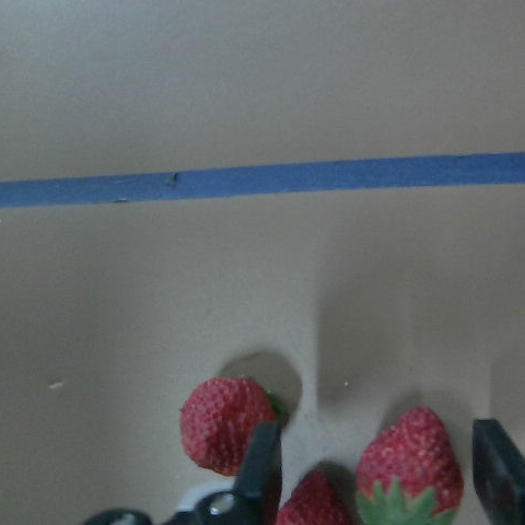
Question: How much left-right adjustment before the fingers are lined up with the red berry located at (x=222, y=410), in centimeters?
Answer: left: 4.8

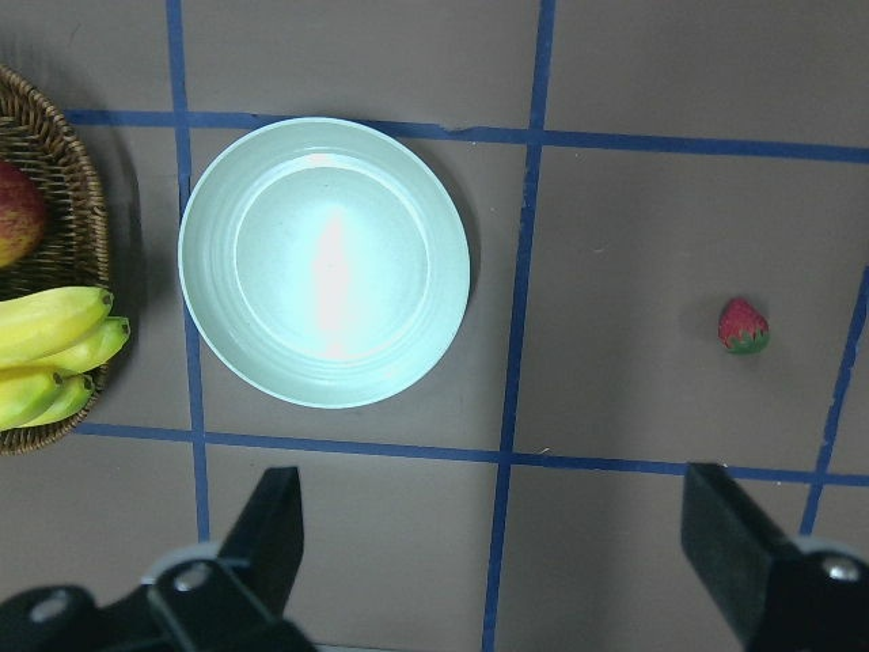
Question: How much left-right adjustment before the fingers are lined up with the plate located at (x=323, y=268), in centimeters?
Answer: left: 10.4

